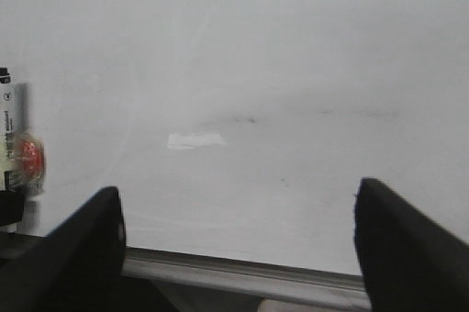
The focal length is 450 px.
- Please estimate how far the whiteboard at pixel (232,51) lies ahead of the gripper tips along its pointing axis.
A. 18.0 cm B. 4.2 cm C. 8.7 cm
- A. 18.0 cm
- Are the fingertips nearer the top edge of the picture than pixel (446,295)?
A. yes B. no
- A. yes
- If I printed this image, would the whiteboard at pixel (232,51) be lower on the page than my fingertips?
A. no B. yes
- A. no
